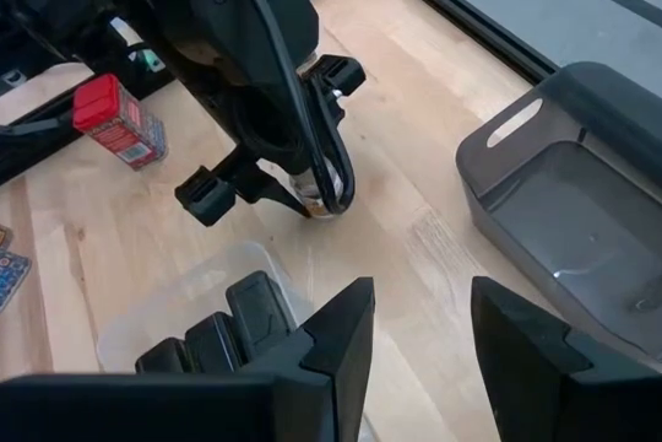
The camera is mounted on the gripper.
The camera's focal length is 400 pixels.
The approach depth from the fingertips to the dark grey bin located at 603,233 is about 0.196 m.
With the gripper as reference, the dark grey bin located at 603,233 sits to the right.
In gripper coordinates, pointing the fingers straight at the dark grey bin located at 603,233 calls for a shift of 0.166 m right and 0.065 m down.
